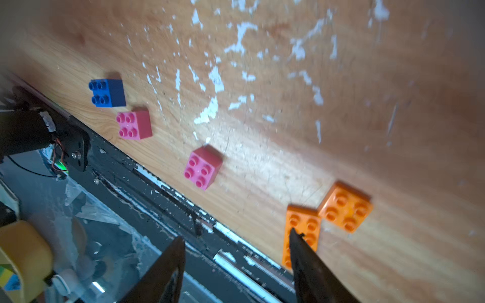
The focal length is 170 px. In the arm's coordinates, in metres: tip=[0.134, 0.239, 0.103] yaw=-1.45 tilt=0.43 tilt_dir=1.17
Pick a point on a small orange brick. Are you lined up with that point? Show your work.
Small orange brick: at (345, 206)
Going straight down, the gripper lands at: (271, 179)
Error right in the picture ≈ 0.066 m
Error up in the picture ≈ -0.009 m
Picture right, in the arm's axes = (cos(yaw), sin(yaw)) = (cos(-1.45), sin(-1.45)) = (0.121, -0.993)
Picture up, in the arm's axes = (-sin(yaw), cos(yaw)) = (0.993, 0.121)
Move = error right × picture right + error up × picture up = 0.066 × (0.121, -0.993) + (-0.009) × (0.993, 0.121) = (-0.001, -0.067) m
Goal = tip + move = (0.134, 0.239) + (-0.001, -0.067) = (0.133, 0.172) m
Distance to move = √((-0.001)² + (-0.067)²) = 0.067 m
Lined up (within 0.02 m)? 0.067 ≥ 0.02, so no
